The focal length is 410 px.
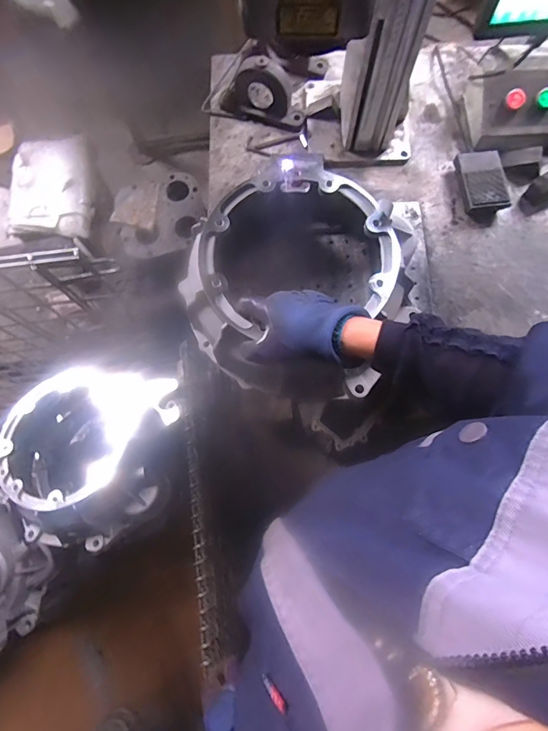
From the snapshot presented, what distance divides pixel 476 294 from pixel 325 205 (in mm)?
274

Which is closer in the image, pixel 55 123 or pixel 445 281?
pixel 445 281

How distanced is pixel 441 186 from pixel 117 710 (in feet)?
4.346

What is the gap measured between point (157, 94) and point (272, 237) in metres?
1.220

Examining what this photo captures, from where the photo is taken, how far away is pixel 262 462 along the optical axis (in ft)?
3.697

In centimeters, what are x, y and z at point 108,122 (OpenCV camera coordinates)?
(-63.0, -92.4, 155.5)

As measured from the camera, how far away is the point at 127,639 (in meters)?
1.022

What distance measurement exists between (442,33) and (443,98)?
0.167 m

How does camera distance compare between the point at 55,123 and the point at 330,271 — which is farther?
the point at 55,123

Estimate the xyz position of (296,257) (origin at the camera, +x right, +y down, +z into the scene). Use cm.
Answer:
(3.5, -16.9, 63.8)

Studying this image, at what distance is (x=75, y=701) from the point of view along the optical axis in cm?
102.5

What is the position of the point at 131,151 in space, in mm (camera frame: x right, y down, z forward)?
(-563, -845, 1612)

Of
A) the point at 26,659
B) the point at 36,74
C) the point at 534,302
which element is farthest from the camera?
the point at 36,74

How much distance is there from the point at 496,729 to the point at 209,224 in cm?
49.5

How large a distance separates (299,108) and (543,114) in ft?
1.304

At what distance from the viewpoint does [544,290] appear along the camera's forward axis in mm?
623

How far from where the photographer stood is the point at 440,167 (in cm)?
68.2

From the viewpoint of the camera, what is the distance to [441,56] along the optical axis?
748mm

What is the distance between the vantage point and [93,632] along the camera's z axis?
3.357ft

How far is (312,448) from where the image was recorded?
127.2 cm

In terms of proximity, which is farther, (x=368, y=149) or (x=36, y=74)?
(x=36, y=74)

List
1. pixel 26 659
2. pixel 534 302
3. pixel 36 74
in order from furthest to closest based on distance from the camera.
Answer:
1. pixel 36 74
2. pixel 26 659
3. pixel 534 302

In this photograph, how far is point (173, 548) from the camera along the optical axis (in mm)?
995
